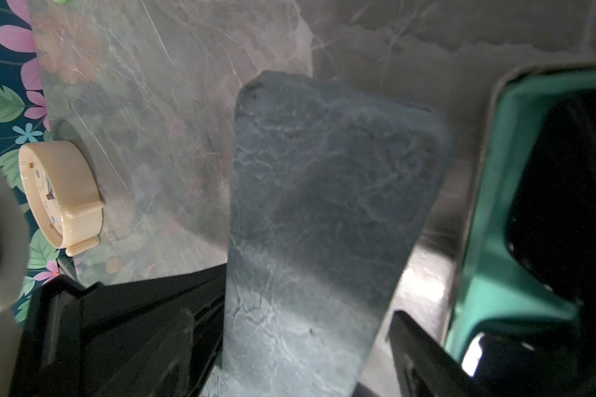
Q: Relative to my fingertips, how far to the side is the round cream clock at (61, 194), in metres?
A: Left by 0.238 metres
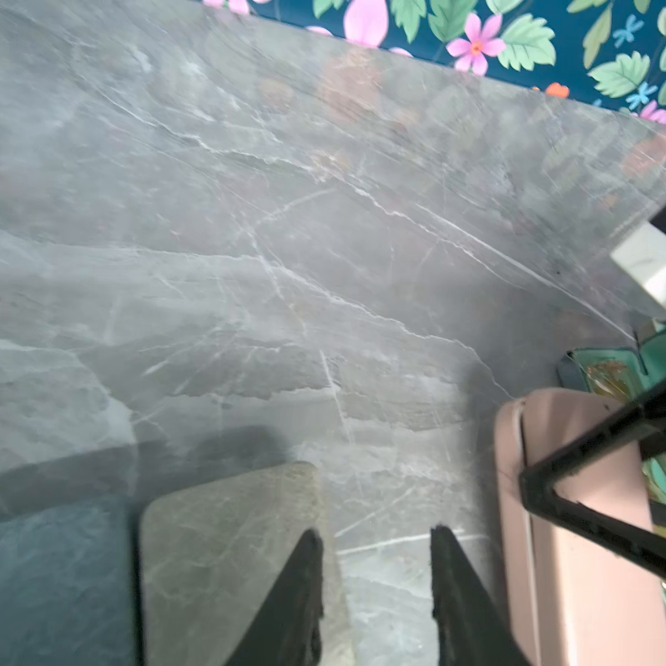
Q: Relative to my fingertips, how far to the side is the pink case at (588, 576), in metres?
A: Right by 0.084 metres
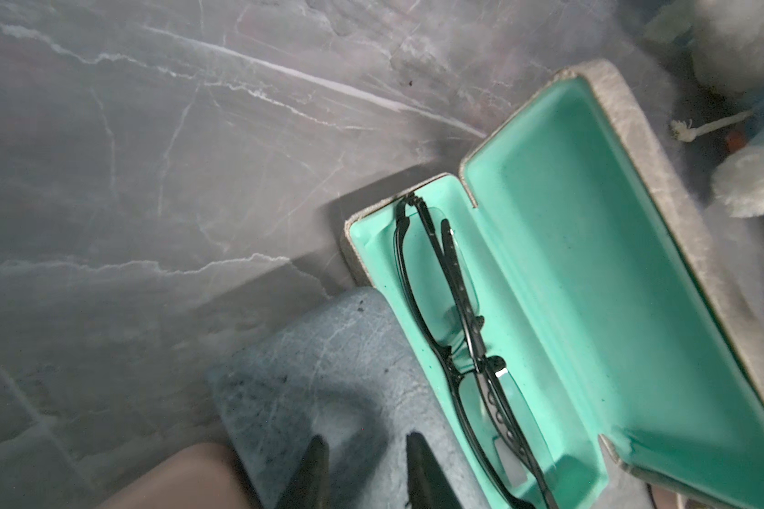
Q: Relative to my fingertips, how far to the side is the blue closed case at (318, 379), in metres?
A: Left by 0.019 metres
